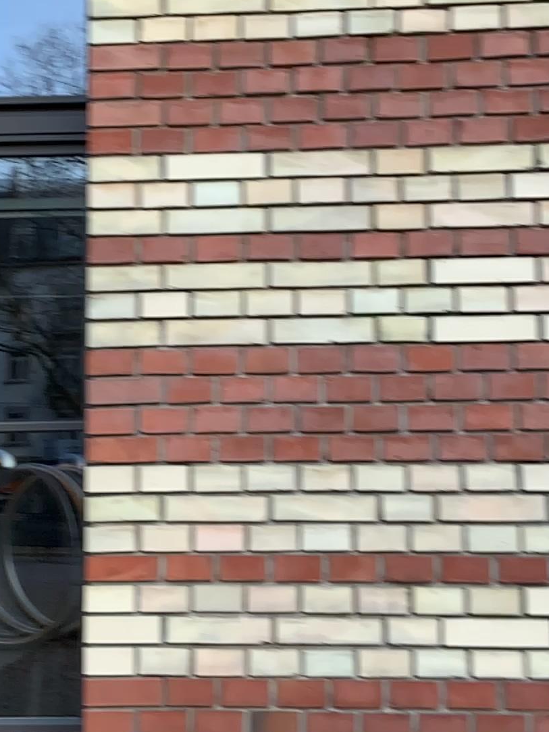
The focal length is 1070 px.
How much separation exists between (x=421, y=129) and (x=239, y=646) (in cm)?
133

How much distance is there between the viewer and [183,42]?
8.86ft

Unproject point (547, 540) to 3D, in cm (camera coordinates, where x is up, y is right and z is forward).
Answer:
(-41, 64, 254)

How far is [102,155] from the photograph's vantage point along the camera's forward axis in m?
2.68

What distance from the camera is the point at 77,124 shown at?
296cm

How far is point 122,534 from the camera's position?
2.59m

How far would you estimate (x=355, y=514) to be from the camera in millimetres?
2571

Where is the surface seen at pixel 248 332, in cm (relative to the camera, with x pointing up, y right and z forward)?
(8, -6, 263)

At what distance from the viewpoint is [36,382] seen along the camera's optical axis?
290 cm

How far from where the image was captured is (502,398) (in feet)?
8.48

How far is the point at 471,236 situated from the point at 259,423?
69 cm

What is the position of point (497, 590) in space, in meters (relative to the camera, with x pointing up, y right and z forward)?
(-0.53, 0.52, 2.54)

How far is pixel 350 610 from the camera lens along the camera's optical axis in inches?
100

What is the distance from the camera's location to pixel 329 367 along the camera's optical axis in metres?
2.61
